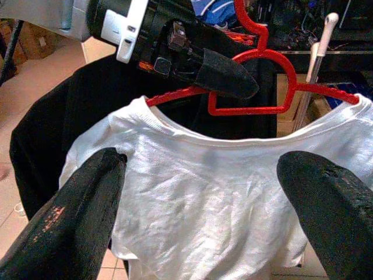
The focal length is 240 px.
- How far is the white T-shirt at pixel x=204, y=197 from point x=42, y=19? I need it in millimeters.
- 236 millimeters
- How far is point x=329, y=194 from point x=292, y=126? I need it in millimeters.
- 984 millimeters
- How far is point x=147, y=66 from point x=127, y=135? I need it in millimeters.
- 94 millimeters
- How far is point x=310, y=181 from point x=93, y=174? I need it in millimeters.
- 73 millimeters
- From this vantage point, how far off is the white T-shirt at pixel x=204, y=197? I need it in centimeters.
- 29.1 centimeters
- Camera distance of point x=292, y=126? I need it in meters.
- 0.969 meters
